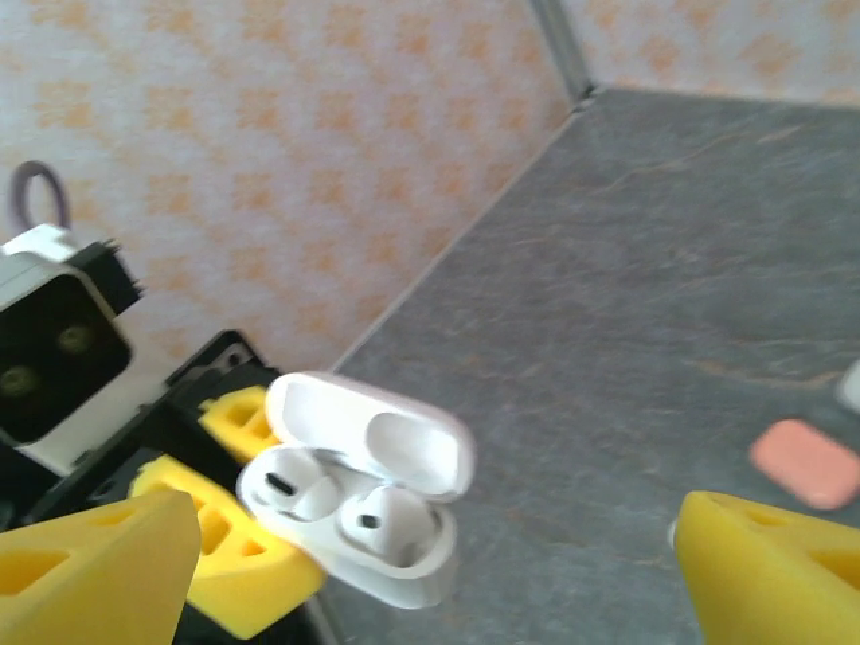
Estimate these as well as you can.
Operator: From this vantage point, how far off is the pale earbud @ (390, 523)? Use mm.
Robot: 123 mm
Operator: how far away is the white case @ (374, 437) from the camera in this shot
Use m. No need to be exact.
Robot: 0.13 m
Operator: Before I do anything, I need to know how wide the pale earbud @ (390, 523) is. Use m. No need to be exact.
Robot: 0.02 m
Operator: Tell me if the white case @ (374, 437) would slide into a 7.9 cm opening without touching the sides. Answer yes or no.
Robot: yes
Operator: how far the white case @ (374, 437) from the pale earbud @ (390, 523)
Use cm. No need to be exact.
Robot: 2 cm
